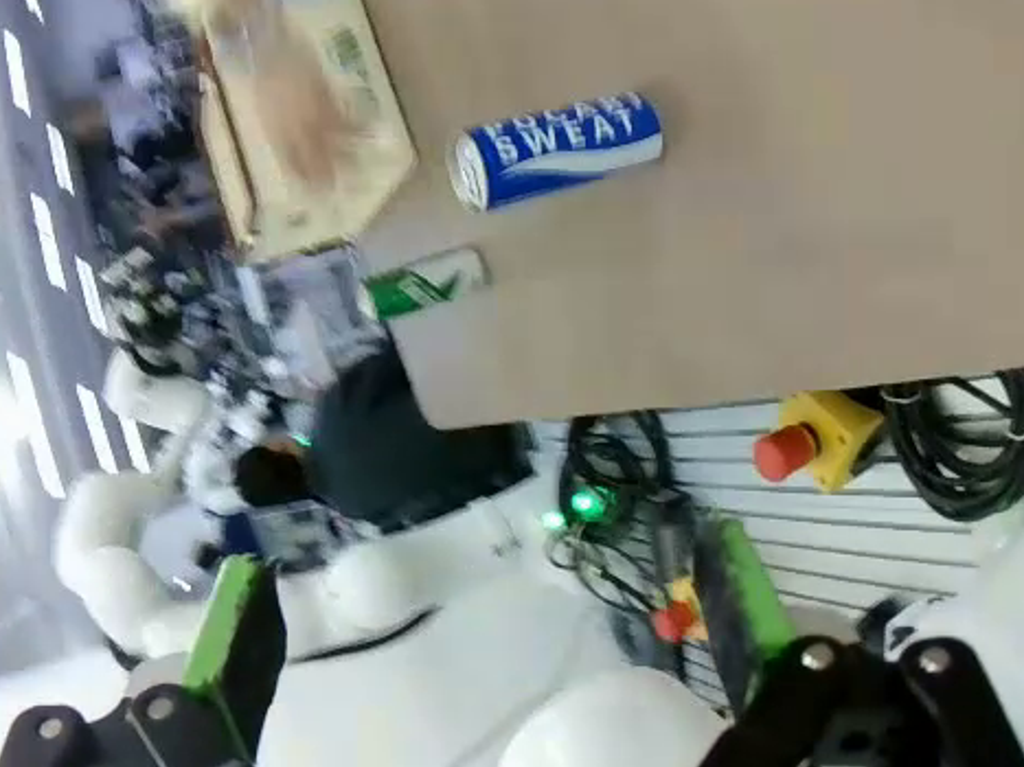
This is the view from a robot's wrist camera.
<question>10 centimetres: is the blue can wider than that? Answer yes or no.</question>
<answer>No</answer>
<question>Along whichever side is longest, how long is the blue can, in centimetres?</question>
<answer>13.9 centimetres</answer>
